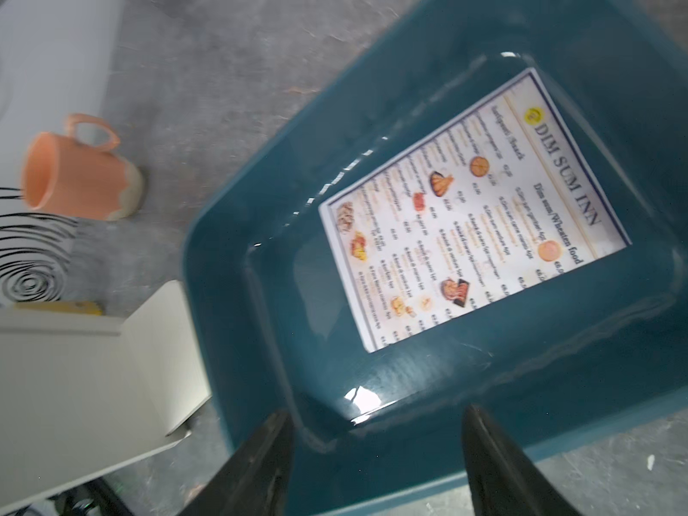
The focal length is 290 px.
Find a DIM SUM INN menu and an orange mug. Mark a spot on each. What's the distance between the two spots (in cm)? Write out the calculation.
DIM SUM INN menu: pixel (483, 213), depth ~ 22.3 cm
Orange mug: pixel (76, 179), depth ~ 34.5 cm
Gap across the image ~ 44.6 cm
Depth gap = 34.5 - 22.3 = 12.2 cm
Total distance = sqrt(gap across the image**2 + depth gap**2) = sqrt(44.6**2 + 12.2**2) = 46.2 cm
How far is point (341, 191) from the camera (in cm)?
27.8
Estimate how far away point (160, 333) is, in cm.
36.2
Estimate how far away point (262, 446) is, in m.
0.074
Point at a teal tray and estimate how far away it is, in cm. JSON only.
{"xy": [638, 336], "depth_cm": 18.1}
